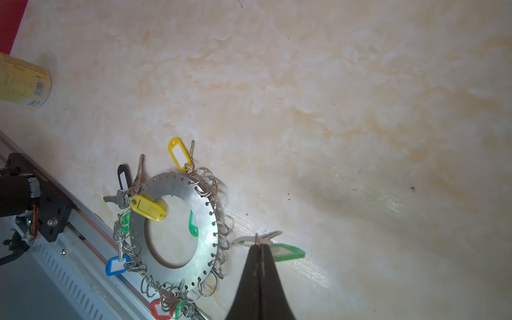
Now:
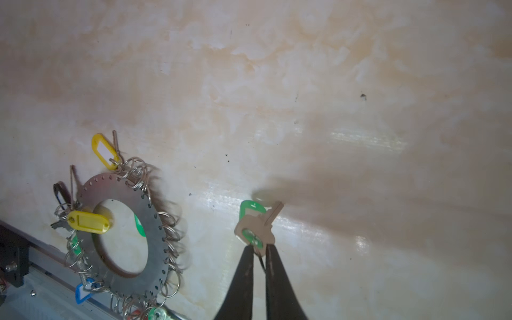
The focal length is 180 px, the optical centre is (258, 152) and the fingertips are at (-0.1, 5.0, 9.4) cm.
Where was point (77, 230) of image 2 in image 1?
[134, 211]
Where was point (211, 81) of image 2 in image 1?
[292, 133]
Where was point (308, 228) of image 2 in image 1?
[344, 275]
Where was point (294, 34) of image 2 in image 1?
[369, 124]
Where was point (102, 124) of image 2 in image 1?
[183, 131]
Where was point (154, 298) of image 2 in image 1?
[185, 292]
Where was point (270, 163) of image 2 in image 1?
[324, 213]
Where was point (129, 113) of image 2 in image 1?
[212, 132]
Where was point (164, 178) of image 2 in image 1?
[227, 193]
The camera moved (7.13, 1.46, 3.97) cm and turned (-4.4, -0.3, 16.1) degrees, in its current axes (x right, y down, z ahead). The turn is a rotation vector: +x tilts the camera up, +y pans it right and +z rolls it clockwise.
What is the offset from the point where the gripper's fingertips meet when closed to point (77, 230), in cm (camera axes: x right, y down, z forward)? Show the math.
In image 1: (134, 211)
Lens distortion: small
With the camera's turn undone = (134, 211) rotated by (4.4, 0.3, -16.1) degrees = (157, 227)
Shift in x = 157 - 77 = 80 px
Pixels from centre = 157 - 258 = -101 px
Depth = (focal length · move right - pixels from centre · move ahead) / shift = (180 · 7.13 - (-101) · 3.97) / 80 = (1283.4 - (-400.97)) / 80 = 1684.37 / 80 = 21.1 cm
Right of the camera ≈ -21.4 cm
Down from the camera ≈ 8.5 cm
Offset = (right, down, depth) - fingertips = (-21.4, 8.5, 21.1) - (-0.1, 5.0, 9.4) = (-21.3, 3.5, 11.7) cm
Between the fingers? no
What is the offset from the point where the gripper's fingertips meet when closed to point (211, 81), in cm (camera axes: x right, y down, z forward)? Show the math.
In image 1: (292, 133)
Lens distortion: small
With the camera's turn undone = (292, 133) rotated by (4.4, 0.3, -16.1) degrees = (285, 110)
Shift in x = 285 - 211 = 74 px
Pixels from centre = 285 - 258 = 27 px
Depth = (focal length · move right - pixels from centre · move ahead) / shift = (180 · 7.13 - 27 · 3.97) / 74 = (1283.4 - 107.19) / 74 = 1176.21 / 74 = 15.9 cm
Right of the camera ≈ -4.1 cm
Down from the camera ≈ -5.9 cm
Offset = (right, down, depth) - fingertips = (-4.1, -5.9, 15.9) - (-0.1, 5.0, 9.4) = (-4.0, -10.9, 6.5) cm
Between the fingers? no
